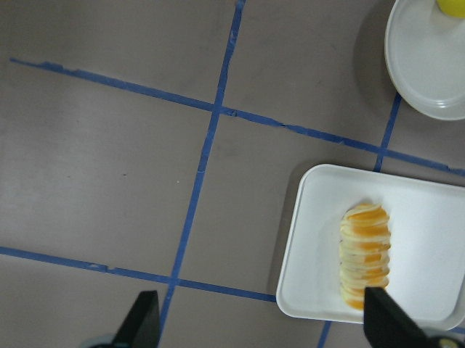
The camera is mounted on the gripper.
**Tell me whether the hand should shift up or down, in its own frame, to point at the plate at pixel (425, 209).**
down

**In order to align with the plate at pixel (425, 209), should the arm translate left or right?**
right

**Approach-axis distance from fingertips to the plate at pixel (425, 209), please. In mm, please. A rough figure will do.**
329

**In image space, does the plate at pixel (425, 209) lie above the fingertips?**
yes

